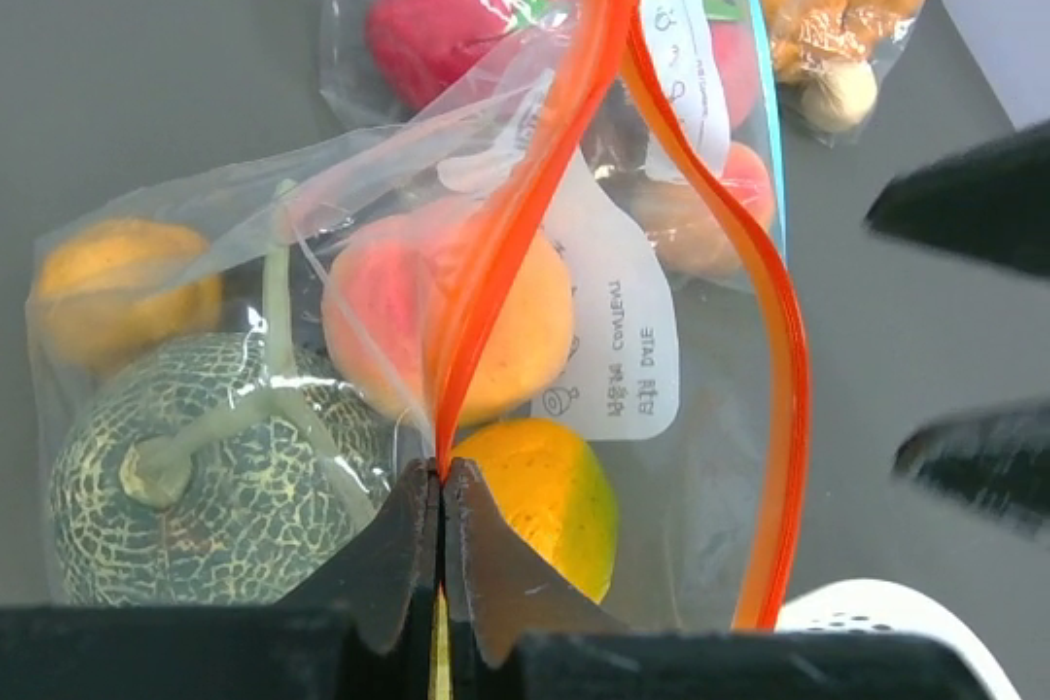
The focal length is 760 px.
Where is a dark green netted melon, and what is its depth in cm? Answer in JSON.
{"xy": [261, 514], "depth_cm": 21.5}
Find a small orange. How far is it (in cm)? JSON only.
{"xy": [102, 312], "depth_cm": 27.1}
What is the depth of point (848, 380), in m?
0.460
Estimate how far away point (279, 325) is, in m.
0.235
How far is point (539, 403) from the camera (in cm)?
23.8
